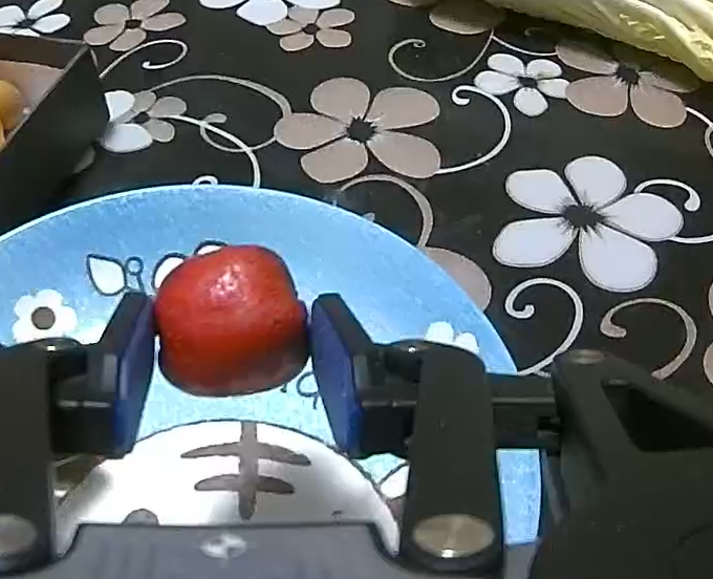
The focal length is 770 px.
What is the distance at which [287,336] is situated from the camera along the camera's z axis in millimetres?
143

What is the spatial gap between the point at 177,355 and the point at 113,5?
1.081 ft

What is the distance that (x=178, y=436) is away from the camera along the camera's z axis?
0.237 m

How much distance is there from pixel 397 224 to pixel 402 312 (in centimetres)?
6.2

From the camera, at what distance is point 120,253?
0.264 m

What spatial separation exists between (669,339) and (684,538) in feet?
0.706

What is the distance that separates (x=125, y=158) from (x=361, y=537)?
28.8cm

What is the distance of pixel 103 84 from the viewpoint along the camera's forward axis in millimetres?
354

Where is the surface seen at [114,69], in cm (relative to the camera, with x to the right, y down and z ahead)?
(-11.9, -10.8, 36.3)

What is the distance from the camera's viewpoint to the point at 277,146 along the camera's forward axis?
0.326 metres

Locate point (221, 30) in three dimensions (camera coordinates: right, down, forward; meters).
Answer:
(-0.068, -0.132, 0.378)

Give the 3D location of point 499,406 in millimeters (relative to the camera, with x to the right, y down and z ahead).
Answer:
(17, 14, 93)

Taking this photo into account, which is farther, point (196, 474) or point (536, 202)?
point (536, 202)

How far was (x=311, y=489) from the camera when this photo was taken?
0.225m

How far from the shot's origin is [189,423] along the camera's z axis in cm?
24.0

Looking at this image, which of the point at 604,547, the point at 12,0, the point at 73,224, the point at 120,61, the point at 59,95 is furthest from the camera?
the point at 12,0

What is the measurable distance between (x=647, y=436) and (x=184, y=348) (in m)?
0.086

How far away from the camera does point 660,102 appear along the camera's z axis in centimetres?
33.5

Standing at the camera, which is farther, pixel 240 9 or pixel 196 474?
pixel 240 9

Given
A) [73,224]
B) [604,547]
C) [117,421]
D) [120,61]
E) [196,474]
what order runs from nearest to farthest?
1. [604,547]
2. [117,421]
3. [196,474]
4. [73,224]
5. [120,61]

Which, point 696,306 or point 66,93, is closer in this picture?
point 696,306

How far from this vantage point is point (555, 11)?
1.161 feet
